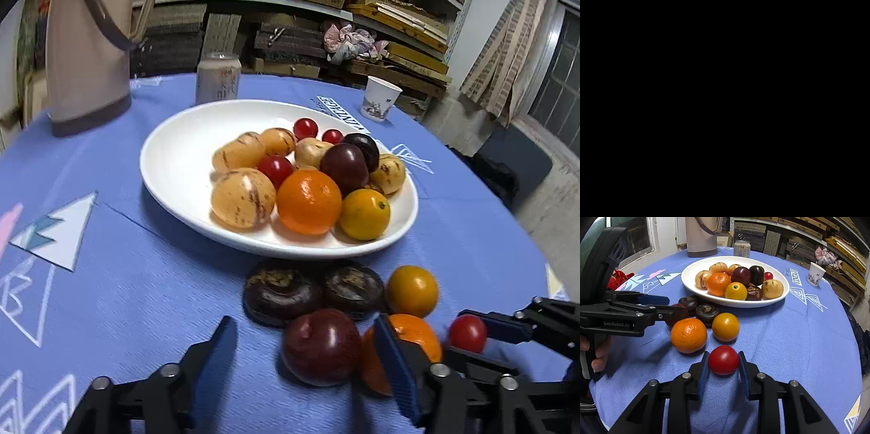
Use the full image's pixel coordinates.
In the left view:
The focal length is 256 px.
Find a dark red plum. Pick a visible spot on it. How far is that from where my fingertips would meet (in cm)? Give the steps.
Where the fingertips would meet: at (305, 320), depth ~ 13.1 cm
Dark red plum: at (321, 346), depth ~ 11.2 cm
Ahead = object depth - fingertip depth = 11.2 - 13.1 = -1.9 cm
Right of the fingertips ~ 0.8 cm
Down from the fingertips ~ 0.7 cm
Total distance = sqrt(ahead**2 + right**2 + down**2) = sqrt((-1.9)**2 + 0.8**2 + 0.7**2) = 2.2 cm
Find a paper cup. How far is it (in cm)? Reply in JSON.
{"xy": [382, 99], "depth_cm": 41.0}
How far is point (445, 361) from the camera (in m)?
0.13
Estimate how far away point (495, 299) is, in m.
0.21
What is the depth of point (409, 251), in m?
0.22
